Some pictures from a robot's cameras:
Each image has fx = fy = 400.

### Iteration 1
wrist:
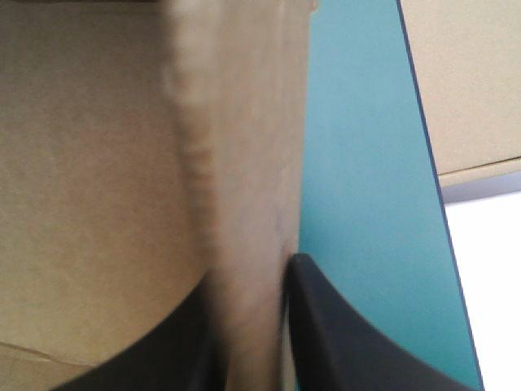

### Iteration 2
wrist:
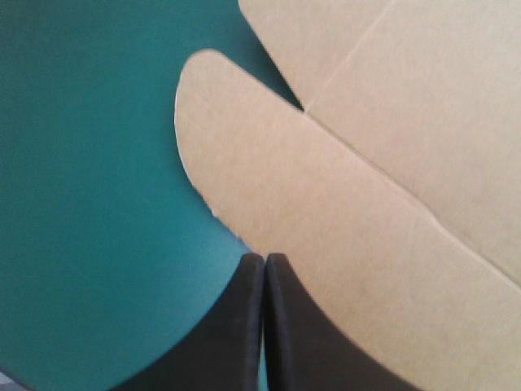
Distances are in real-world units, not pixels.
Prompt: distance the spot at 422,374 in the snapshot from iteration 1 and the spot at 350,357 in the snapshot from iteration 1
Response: 0.4 inches

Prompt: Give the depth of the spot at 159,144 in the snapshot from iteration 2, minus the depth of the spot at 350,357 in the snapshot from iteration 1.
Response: 9.8 inches

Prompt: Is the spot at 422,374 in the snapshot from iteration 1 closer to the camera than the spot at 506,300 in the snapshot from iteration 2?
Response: yes

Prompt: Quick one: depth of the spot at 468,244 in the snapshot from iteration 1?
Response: 10.1 inches

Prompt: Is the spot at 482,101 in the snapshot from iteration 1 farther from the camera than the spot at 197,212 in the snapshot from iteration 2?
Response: no

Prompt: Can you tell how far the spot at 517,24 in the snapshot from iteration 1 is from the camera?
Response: 10.1 inches

